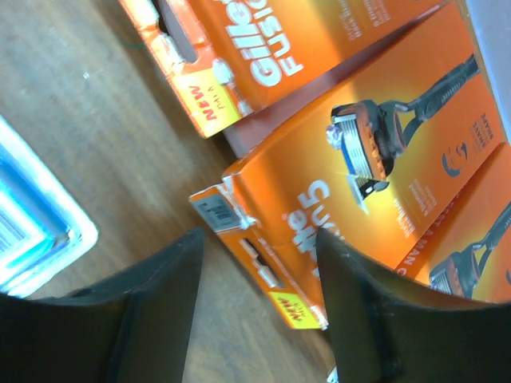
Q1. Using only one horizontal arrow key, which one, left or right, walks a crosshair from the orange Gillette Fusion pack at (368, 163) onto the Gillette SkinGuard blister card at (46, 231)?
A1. Left.

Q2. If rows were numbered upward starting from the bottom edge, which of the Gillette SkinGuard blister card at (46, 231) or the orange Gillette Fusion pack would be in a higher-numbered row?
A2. The orange Gillette Fusion pack.

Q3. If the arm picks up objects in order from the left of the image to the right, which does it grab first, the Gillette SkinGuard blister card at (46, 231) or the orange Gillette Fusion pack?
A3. The Gillette SkinGuard blister card.

